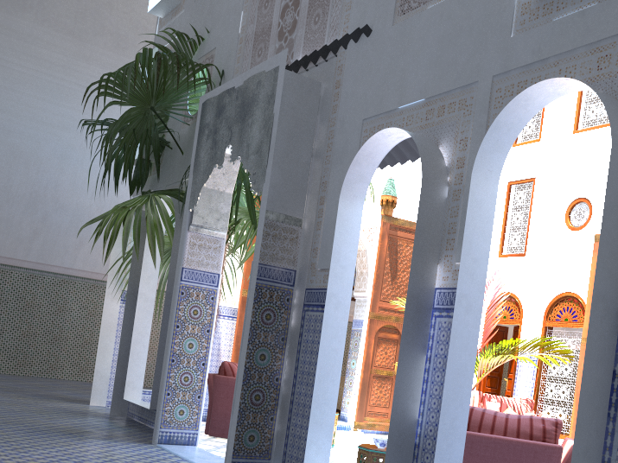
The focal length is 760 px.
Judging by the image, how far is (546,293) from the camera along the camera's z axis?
871cm

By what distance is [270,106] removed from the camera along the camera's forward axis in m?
4.40

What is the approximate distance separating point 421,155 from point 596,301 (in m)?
1.18

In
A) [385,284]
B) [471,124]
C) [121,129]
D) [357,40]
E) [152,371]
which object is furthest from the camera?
[152,371]

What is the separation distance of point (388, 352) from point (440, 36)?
5.57m

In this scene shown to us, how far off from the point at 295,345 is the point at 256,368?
252 mm

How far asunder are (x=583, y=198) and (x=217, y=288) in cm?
504

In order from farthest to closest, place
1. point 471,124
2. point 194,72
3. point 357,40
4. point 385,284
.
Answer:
1. point 385,284
2. point 194,72
3. point 357,40
4. point 471,124

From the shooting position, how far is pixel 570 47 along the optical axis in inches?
114

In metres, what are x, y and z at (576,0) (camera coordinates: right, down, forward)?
(1.00, -0.85, 2.93)

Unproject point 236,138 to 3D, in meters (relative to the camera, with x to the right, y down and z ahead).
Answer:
(-0.44, -0.55, 4.74)

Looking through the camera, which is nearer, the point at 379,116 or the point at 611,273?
the point at 611,273

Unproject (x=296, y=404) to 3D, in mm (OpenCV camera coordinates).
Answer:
(-73, 948, 4079)

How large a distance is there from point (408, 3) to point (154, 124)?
9.46 ft

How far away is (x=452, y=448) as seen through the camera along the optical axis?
9.42 feet

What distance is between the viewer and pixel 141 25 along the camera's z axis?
10.5 metres

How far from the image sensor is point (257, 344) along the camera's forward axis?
166 inches

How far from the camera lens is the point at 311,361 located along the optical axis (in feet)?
13.2

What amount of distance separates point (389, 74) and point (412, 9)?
0.32 metres

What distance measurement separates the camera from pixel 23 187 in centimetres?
957

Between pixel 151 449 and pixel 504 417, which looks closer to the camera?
pixel 504 417

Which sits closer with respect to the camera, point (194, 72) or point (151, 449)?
point (151, 449)

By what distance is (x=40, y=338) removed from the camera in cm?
949
